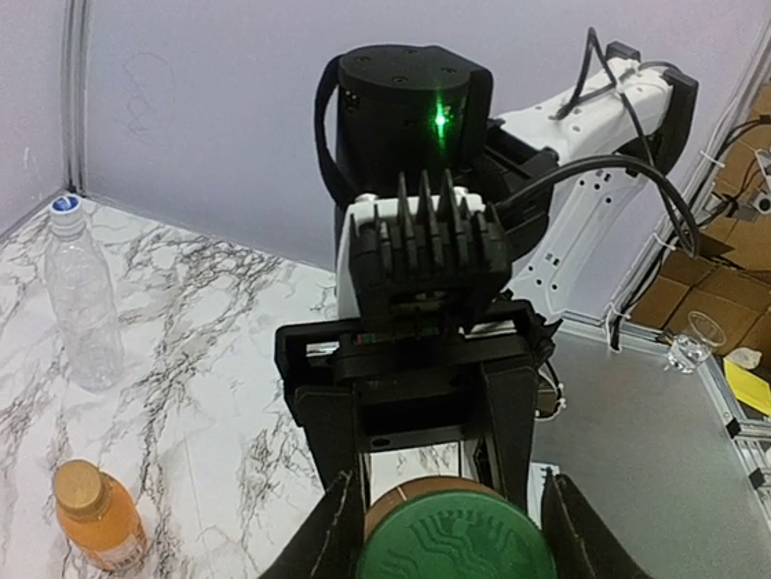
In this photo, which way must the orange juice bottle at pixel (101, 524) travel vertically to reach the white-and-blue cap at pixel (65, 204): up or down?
up
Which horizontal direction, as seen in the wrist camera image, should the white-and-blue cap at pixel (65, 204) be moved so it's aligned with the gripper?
right
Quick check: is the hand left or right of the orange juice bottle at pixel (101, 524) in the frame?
right
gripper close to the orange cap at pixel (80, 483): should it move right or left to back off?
right
